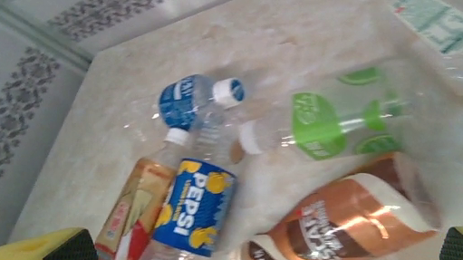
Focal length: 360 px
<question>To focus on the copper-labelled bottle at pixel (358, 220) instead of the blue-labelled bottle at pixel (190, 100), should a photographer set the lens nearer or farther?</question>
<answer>nearer</answer>
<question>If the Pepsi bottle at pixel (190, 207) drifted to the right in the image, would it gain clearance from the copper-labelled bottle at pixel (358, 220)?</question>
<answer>no</answer>
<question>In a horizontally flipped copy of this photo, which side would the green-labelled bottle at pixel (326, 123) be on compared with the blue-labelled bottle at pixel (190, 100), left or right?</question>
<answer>left</answer>
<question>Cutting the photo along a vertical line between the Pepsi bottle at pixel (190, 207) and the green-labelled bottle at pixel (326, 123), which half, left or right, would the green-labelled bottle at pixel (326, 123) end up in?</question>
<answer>right</answer>
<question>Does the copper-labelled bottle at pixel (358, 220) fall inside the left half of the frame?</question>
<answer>no</answer>
